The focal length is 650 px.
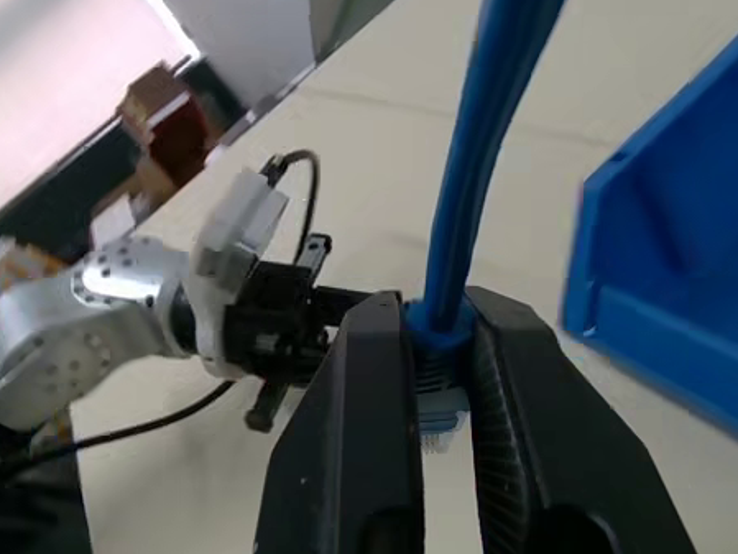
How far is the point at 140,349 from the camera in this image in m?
0.339

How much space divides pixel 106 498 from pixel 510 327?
1.267 ft

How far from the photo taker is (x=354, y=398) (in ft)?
0.225

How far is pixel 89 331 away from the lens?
0.327 meters

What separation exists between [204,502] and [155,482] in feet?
0.160

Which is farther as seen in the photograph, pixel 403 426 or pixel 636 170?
pixel 636 170

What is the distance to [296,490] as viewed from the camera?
62 millimetres

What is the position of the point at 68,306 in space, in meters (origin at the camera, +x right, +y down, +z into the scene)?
(-0.152, 0.015, 0.328)

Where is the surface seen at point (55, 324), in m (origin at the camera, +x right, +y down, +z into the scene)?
(-0.154, 0.023, 0.318)

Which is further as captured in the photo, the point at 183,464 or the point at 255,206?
the point at 183,464

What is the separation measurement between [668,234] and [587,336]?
57 millimetres

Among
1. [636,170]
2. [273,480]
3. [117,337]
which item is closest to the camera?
[273,480]

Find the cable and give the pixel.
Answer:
(507, 71)

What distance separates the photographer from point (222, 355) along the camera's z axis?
316 mm

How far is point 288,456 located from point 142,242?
31.1cm

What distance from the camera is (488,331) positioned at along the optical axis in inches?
3.18

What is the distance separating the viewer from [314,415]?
0.069 meters

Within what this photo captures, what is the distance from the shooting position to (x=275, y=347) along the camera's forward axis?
1.011 ft
